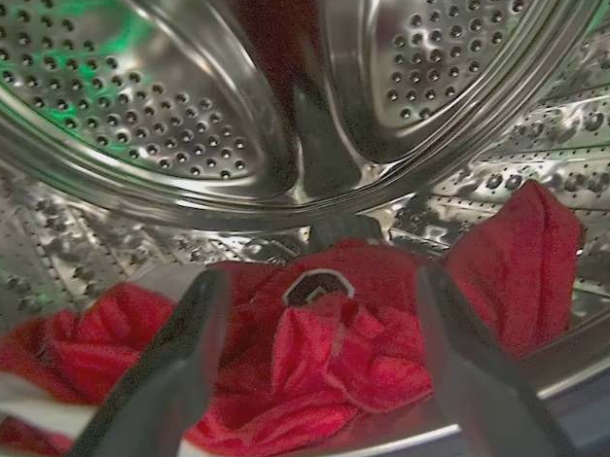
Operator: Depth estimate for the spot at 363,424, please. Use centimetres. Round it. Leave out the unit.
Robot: 18
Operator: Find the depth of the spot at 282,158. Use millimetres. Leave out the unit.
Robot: 429
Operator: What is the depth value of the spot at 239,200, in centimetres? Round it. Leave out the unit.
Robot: 42
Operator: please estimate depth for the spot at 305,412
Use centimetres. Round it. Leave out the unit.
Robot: 18
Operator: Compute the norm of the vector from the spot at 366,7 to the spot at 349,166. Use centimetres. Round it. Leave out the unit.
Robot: 13
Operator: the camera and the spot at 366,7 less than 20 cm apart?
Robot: No
